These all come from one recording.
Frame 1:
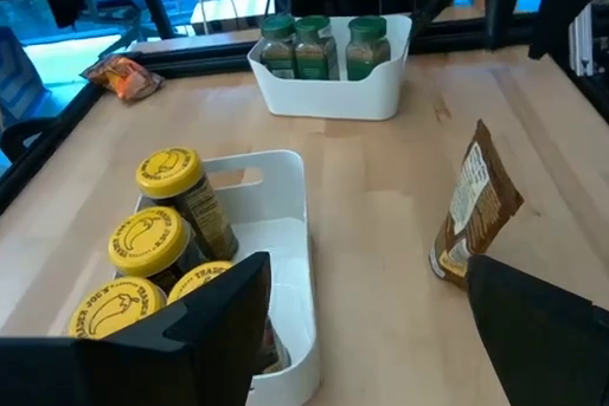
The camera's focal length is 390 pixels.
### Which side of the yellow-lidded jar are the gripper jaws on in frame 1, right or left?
right

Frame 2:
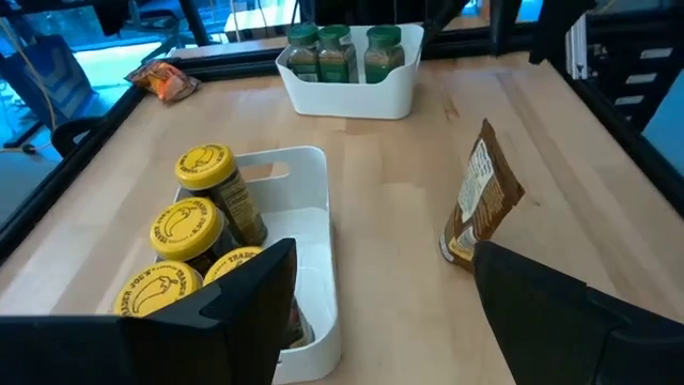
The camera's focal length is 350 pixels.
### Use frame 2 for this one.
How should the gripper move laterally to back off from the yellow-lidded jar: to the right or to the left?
right

